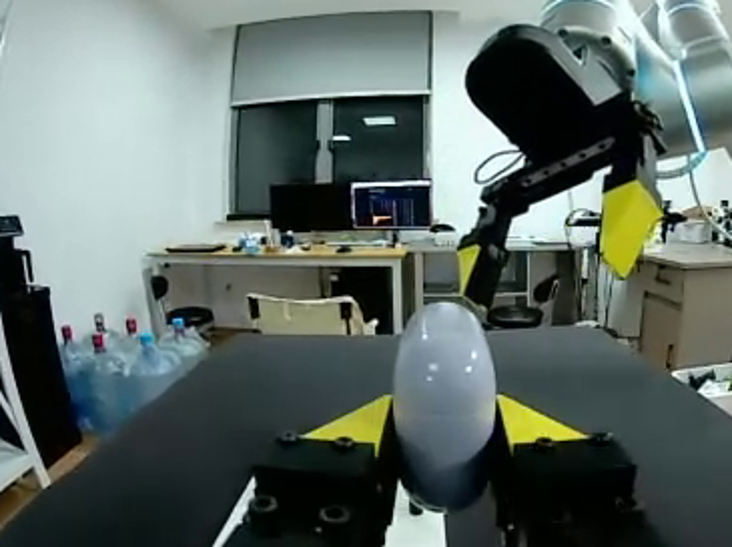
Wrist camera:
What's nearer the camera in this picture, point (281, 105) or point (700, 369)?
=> point (700, 369)
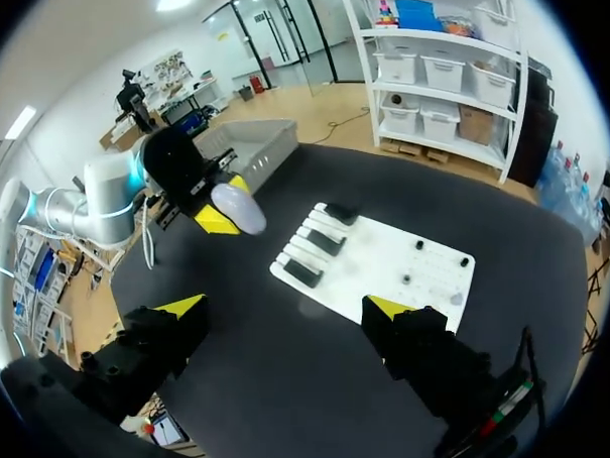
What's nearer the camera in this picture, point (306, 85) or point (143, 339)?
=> point (143, 339)
